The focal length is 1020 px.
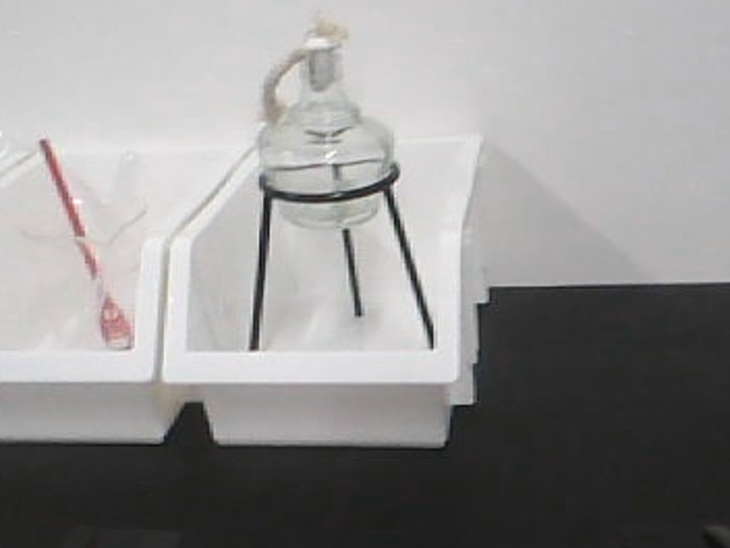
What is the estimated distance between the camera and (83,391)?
1.782 feet

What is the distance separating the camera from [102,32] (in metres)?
0.699

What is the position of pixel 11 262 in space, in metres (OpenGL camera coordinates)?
(-0.223, 0.007, -0.660)

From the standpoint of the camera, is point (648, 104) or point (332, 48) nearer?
point (332, 48)

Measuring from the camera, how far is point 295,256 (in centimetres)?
70.0

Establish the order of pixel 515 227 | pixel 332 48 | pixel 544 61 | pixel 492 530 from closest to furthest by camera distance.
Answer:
pixel 492 530 → pixel 332 48 → pixel 544 61 → pixel 515 227

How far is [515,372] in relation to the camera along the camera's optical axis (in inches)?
24.92

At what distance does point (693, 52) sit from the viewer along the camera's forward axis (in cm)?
66.6

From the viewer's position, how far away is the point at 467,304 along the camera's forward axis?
0.594 meters

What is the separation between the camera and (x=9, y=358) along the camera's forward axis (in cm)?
54.7

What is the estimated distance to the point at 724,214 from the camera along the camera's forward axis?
2.330ft

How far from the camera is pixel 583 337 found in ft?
2.195

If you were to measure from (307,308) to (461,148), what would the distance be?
0.152 m

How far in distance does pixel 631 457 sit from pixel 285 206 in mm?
230

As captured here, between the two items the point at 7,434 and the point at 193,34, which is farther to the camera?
the point at 193,34

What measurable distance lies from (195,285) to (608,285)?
324 mm

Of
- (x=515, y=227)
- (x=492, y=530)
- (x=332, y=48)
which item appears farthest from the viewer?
(x=515, y=227)

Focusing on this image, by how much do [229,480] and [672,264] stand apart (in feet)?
1.212

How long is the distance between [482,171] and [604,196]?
0.087 meters

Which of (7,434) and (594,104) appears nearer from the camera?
(7,434)

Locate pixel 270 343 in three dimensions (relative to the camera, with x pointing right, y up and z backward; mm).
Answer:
(-61, -45, -666)

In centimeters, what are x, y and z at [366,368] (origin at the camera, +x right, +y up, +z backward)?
(0.1, -4.7, -51.0)

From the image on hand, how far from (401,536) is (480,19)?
34.8cm
